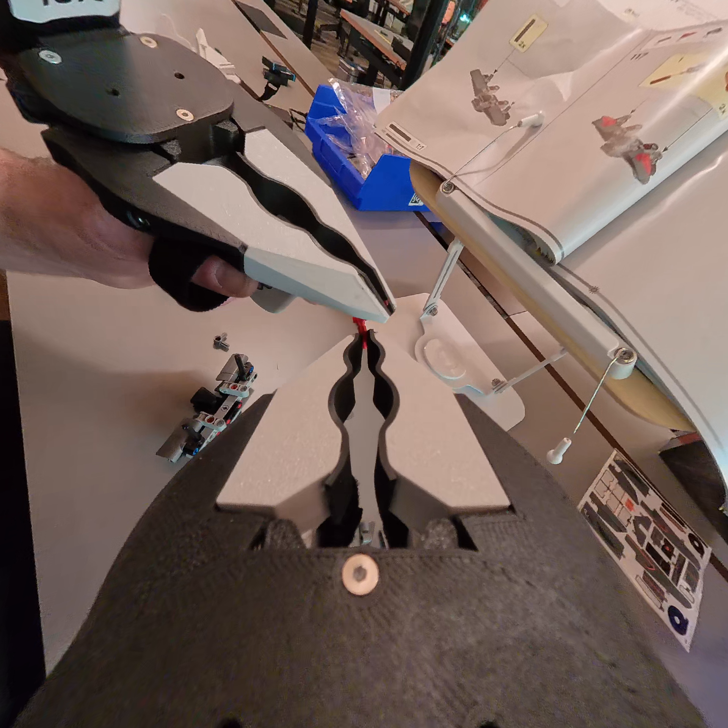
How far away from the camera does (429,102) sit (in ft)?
0.977

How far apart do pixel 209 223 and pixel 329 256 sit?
0.045 metres

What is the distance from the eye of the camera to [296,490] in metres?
0.066

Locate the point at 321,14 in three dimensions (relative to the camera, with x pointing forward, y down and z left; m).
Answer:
(4.303, -4.918, 0.596)

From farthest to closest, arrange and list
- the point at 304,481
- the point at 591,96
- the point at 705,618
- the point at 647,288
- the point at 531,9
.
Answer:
1. the point at 705,618
2. the point at 531,9
3. the point at 591,96
4. the point at 647,288
5. the point at 304,481

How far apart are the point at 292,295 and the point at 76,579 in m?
0.215

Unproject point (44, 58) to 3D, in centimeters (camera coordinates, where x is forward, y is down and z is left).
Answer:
(10.7, -10.7, 11.2)

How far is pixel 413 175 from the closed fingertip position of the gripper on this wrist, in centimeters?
22.8

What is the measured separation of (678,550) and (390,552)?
527 mm

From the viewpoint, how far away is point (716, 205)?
0.680ft

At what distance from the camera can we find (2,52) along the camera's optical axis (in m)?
0.112

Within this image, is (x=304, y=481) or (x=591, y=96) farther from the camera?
(x=591, y=96)

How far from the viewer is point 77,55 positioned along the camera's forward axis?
0.112 meters

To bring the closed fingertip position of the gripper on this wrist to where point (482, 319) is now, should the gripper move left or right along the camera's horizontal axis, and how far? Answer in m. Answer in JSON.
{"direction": "right", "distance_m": 0.193}

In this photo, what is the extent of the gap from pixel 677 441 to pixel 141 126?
0.697 meters

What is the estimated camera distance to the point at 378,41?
207.0cm

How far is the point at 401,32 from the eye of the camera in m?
4.532

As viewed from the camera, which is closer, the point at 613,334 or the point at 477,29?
the point at 613,334

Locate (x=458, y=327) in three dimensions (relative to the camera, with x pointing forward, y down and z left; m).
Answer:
(0.454, -0.054, -0.141)

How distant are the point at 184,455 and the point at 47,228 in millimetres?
156

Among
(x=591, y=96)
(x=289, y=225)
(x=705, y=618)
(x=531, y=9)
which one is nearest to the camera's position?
(x=289, y=225)

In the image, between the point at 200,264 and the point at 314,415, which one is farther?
the point at 200,264

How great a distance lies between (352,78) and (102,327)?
3419 millimetres

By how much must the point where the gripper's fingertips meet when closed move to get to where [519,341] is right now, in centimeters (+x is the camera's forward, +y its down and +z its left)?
(34.7, -2.2, -25.4)

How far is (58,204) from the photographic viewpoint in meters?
0.133

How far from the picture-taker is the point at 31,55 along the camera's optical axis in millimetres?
105

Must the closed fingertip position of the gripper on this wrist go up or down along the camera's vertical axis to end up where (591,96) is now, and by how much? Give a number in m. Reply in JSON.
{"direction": "up", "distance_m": 0.197}
